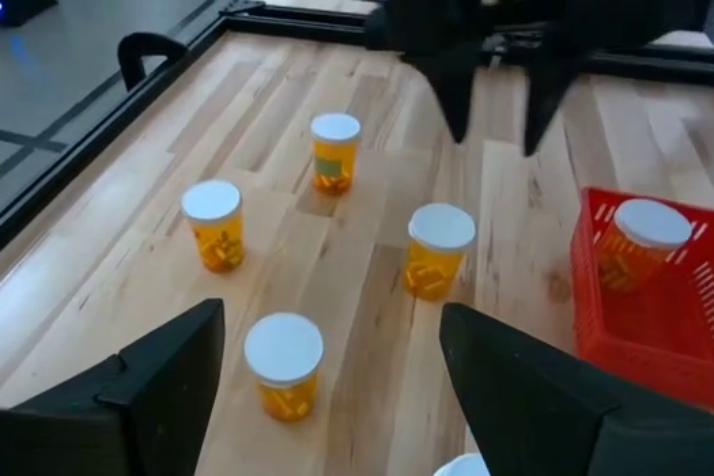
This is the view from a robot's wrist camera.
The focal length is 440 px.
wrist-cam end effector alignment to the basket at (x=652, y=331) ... right by 25.1 cm, down by 11.3 cm
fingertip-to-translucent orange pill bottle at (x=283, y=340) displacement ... left by 2.0 cm, down by 8.0 cm, forward by 12.2 cm
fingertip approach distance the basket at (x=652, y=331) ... 18.8 cm
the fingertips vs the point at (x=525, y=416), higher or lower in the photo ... higher
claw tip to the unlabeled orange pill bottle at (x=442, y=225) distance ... 22.6 cm
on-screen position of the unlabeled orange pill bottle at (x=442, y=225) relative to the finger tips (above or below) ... above
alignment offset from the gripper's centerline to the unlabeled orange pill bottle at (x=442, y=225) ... right by 9.1 cm, down by 3.6 cm
